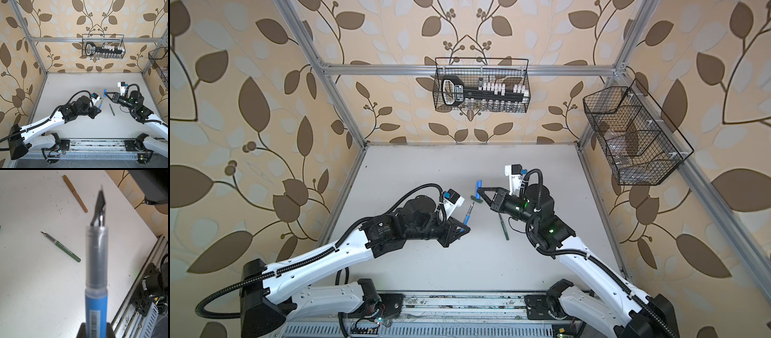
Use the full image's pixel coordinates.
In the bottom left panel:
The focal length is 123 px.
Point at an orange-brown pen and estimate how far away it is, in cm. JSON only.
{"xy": [75, 193], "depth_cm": 41.4}
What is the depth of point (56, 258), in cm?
31.9
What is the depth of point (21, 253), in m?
0.283
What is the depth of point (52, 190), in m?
0.382
